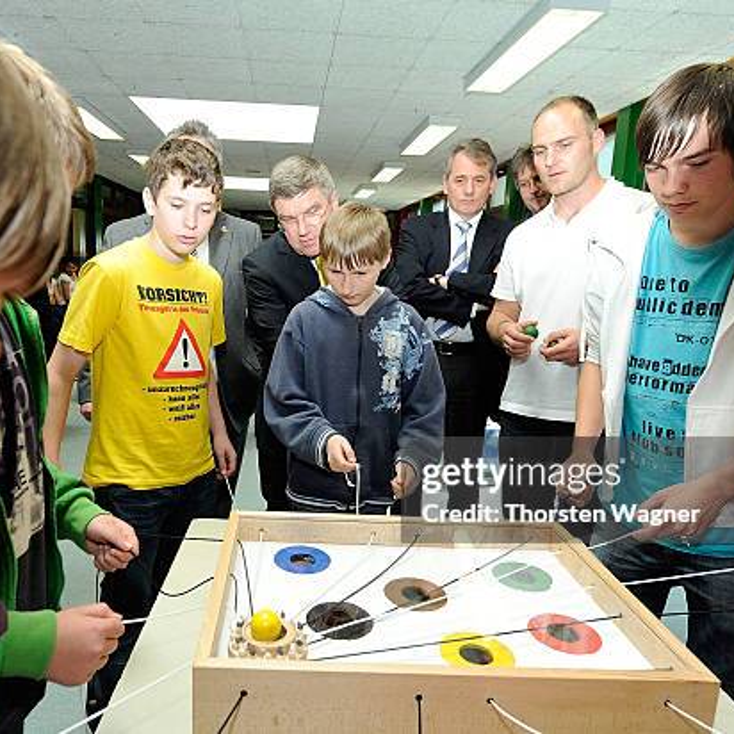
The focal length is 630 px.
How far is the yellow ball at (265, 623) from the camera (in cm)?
78.2
